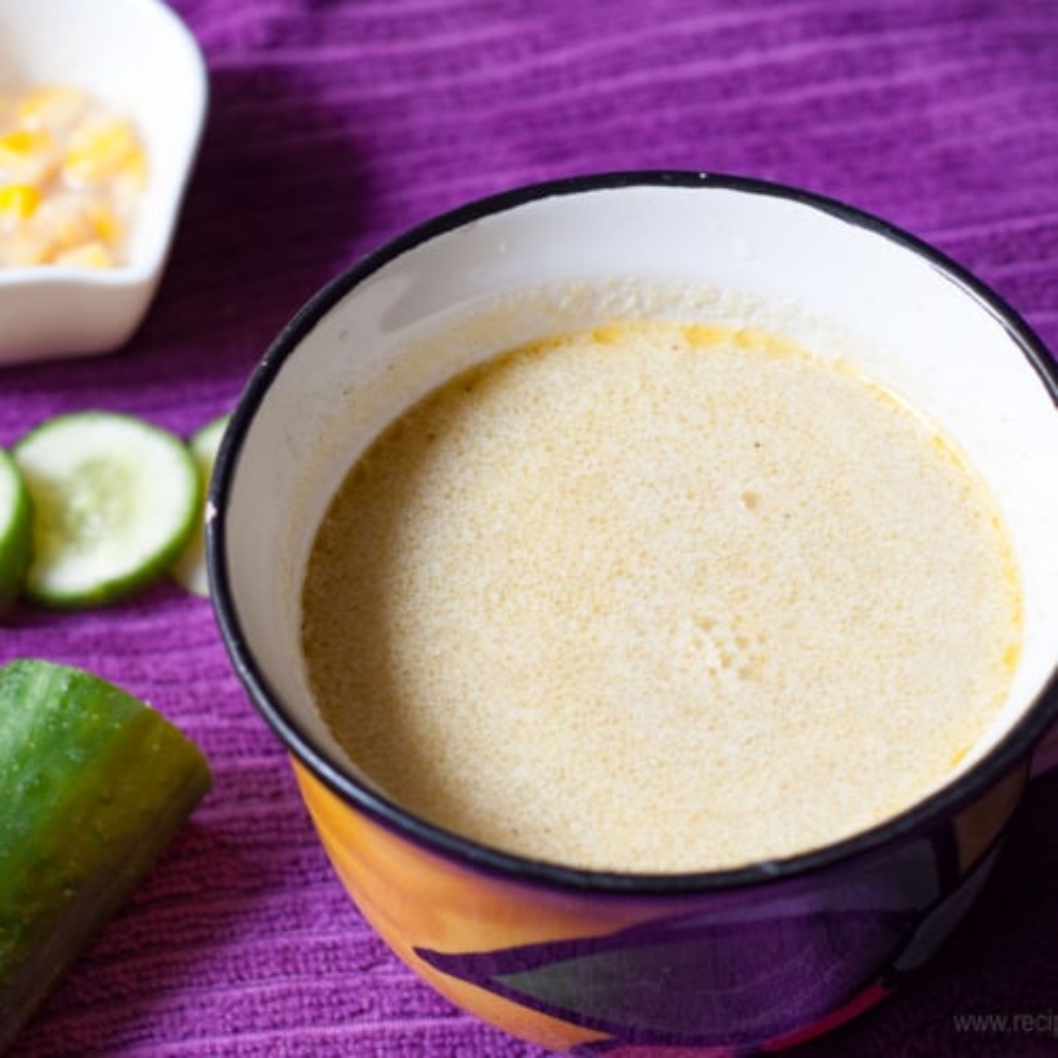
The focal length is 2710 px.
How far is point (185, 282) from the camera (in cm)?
55.1
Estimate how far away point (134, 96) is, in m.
0.575
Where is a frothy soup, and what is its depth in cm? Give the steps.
Pixel: (659, 602)
Edge pixels: (303, 608), (1014, 595)
Span in the image = √((1014 - 303)² + (608 - 595)²) = 711 px
Actual span ≈ 11.2 cm
Distance from the camera = focal length × actual span / span in the image = 2710 × 11.2 / 711 = 42.7 cm
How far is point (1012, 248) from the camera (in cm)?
53.9
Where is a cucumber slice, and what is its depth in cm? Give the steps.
Pixel: (104, 506)
Edge pixels: (75, 608), (130, 415)
Span in the image = √((130 - 75)² + (608 - 415)²) = 201 px
Actual span ≈ 3.8 cm
Distance from the camera = focal length × actual span / span in the image = 2710 × 3.8 / 201 = 51.2 cm
